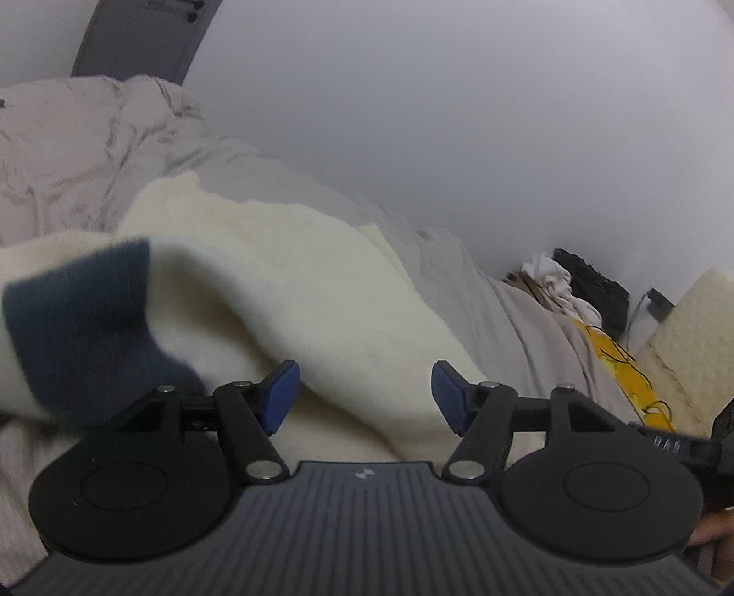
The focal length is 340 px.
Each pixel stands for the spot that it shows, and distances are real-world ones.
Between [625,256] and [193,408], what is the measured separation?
1.552 m

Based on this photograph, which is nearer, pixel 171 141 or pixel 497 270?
pixel 171 141

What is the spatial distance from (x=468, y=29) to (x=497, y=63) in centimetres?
15.5

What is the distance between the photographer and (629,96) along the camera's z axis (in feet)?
2.808

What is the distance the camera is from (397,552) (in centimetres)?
4.0

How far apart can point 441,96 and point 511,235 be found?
55.5cm

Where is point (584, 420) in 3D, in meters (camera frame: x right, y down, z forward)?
(0.058, 0.036, 0.073)

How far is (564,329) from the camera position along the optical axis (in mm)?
653

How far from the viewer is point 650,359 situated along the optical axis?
792 mm

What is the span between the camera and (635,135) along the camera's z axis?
3.019ft

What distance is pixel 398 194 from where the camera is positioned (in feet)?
3.765

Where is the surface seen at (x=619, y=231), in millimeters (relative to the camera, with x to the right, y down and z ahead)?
(1010, -221, 1101)

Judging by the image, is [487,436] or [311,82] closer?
[487,436]

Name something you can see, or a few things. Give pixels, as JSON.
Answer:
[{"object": "rumpled duvet", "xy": [78, 151]}, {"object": "large cream fleece garment", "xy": [321, 294]}, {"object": "dark blue band", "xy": [78, 321]}]

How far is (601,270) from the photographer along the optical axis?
1.189 meters

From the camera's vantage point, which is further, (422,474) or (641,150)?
(641,150)

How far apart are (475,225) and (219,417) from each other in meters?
1.193

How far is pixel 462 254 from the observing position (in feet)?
2.601
